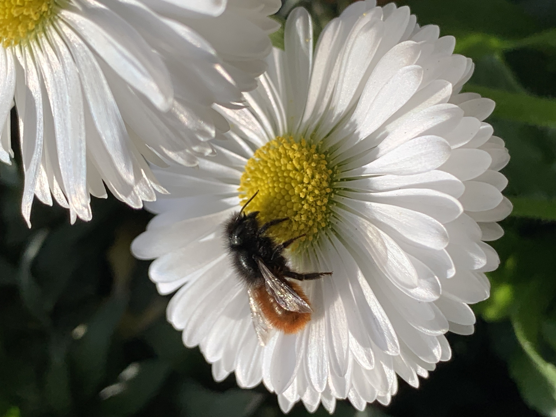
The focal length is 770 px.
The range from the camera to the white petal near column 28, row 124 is 0.07 meters.
